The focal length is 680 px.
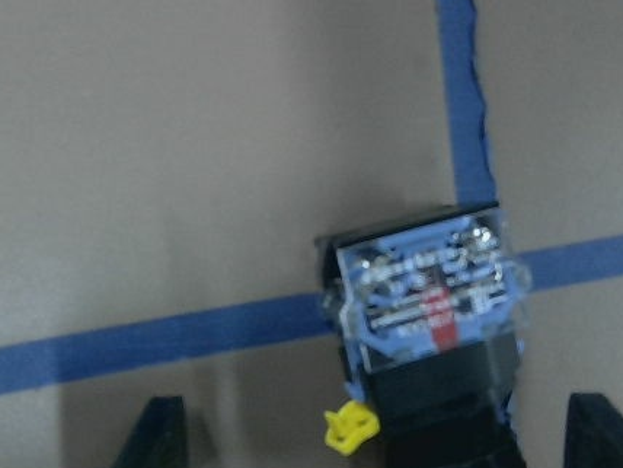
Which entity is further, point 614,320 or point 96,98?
point 614,320

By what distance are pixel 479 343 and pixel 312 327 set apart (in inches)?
1.57

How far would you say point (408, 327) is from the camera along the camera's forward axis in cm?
12.5

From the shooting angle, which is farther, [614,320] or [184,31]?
[614,320]

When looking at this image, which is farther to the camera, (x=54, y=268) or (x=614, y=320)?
(x=614, y=320)

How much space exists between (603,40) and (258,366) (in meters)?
0.109

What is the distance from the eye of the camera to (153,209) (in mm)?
144

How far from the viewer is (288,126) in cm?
14.7

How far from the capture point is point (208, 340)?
0.148 m

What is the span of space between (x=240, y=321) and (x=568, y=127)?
8.8 centimetres

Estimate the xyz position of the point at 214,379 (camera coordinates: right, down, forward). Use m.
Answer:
(-0.021, 0.032, 0.149)

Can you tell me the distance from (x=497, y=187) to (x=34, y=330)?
106 mm

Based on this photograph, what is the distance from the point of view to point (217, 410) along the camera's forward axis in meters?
0.149

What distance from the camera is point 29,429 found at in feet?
0.469

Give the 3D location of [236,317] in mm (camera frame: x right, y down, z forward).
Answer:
(-16, 18, 149)

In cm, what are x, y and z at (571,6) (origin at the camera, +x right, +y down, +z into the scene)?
(6.0, -5.2, 15.6)

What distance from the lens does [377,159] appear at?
15.1 cm

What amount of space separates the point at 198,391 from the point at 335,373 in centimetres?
3.1

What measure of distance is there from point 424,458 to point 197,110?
0.277 ft

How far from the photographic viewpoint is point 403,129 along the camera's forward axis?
15.2 centimetres

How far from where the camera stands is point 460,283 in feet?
0.415
